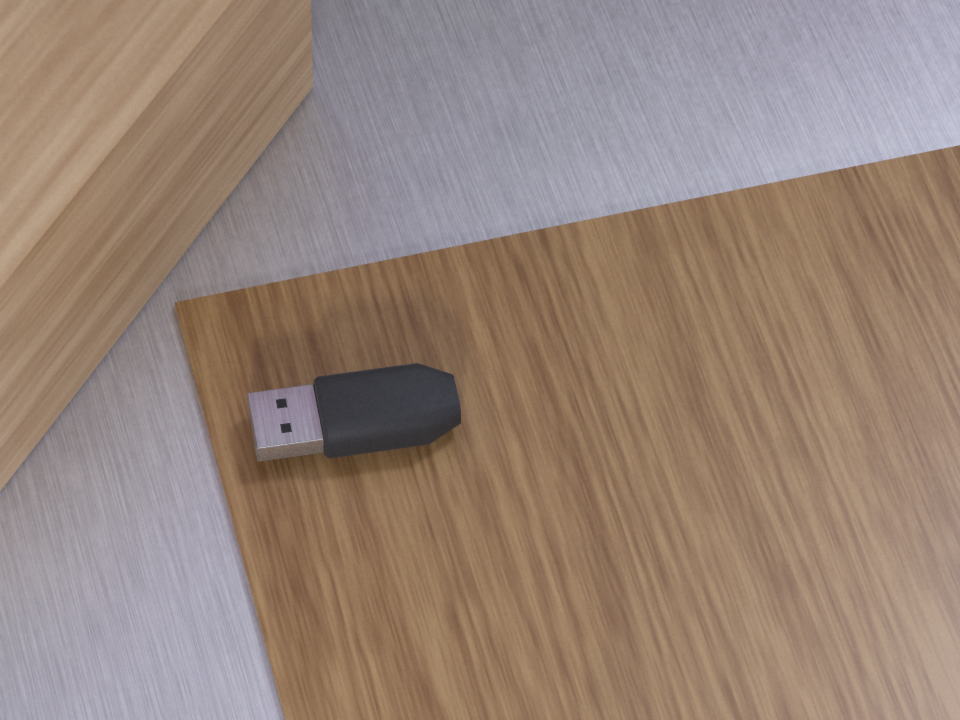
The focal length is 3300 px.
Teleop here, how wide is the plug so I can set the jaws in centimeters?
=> 1.5cm
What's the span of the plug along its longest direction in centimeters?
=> 3.7cm
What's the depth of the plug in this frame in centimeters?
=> 57.7cm
